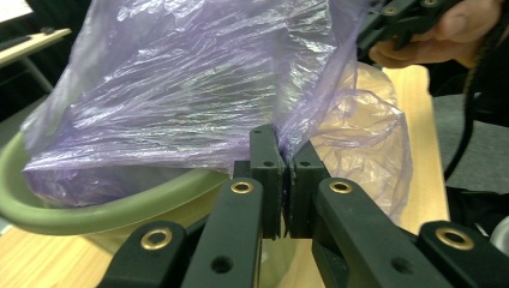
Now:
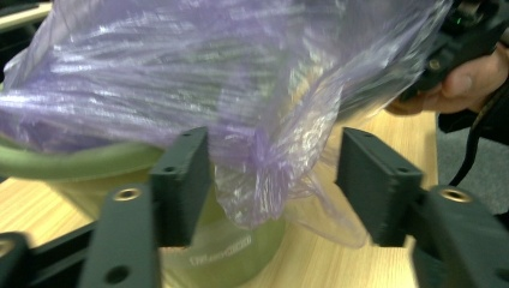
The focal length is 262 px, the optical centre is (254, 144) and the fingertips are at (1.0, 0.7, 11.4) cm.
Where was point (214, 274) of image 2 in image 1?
out of view
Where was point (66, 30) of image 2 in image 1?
[79, 86]
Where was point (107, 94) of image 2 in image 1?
[126, 135]
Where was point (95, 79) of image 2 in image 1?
[113, 125]
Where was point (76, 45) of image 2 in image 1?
[88, 98]
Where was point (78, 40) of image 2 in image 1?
[89, 94]
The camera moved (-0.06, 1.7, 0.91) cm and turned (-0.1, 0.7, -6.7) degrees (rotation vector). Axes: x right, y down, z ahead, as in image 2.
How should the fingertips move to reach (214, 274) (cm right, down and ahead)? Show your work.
In image 1: out of view, so can't triangulate
Depth by eye ≈ 21.4 cm
Right of the camera = (x - centre x) · depth / focal length = (214 - 254) · 21.4 / 262 = -3.3 cm
Down from the camera = (y - centre y) · depth / focal length = (274 - 144) · 21.4 / 262 = 10.6 cm
Offset = (right, down, depth) - fingertips = (-3.3, 10.6, 21.4) - (1.0, 0.7, 11.4) = (-4.3, 9.9, 10.0) cm
Between the fingers? no
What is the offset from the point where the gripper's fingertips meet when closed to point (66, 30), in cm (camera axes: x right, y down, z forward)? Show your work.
In image 1: (79, 86)
Lens distortion: small
Without the rotation = (79, 86) rotated by (0.1, -0.7, 6.7) degrees = (82, 65)
Disparity in y = 65 - 30 = 35 px
Pixels from centre = 65 - 144 = -79 px
Depth = (focal length · move down - pixels from centre · move ahead) / disparity = (262 · 1.7 - (-79) · 0.91) / 35 = (445.4 - (-71.89)) / 35 = 517.29 / 35 = 14.8 cm
Right of the camera ≈ -10.8 cm
Down from the camera ≈ -6.5 cm
Offset = (right, down, depth) - fingertips = (-10.8, -6.5, 14.8) - (1.0, 0.7, 11.4) = (-11.8, -7.2, 3.4) cm
Between the fingers? no
